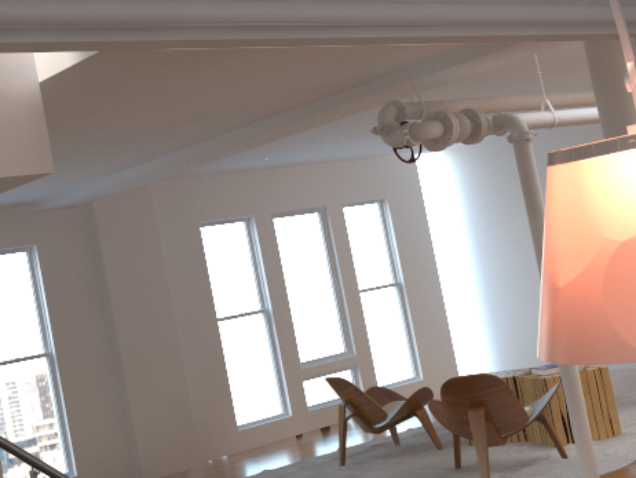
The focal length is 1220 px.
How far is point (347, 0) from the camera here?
12.2 ft

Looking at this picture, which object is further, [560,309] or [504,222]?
[504,222]

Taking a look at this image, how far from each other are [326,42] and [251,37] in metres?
0.37

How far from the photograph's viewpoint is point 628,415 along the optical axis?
1015 centimetres

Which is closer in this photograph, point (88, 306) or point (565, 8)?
point (565, 8)

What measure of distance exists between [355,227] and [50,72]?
854 centimetres

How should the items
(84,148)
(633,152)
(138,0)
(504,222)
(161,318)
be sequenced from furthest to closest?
(504,222) > (161,318) > (84,148) > (138,0) > (633,152)

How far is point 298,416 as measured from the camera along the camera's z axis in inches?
504

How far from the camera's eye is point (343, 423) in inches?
398

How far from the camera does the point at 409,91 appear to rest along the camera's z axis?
8008 mm

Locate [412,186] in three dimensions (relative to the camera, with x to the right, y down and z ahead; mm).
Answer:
(1101, -619, 14578)

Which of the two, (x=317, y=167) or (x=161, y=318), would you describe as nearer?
(x=161, y=318)

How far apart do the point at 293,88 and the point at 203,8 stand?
4184mm

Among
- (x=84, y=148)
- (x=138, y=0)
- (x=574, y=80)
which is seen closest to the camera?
(x=138, y=0)

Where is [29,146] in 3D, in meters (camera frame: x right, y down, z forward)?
(-1.35, -0.43, 5.64)

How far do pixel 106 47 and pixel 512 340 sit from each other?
460 inches

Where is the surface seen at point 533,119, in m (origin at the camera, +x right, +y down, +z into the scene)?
(1.31, -0.74, 7.63)

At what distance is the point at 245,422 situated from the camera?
1243cm

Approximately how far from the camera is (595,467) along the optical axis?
7.18m

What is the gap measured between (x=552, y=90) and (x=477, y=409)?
3.78 m

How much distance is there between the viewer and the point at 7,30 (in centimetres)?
305

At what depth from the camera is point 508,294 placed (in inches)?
571

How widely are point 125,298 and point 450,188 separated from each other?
16.5 ft
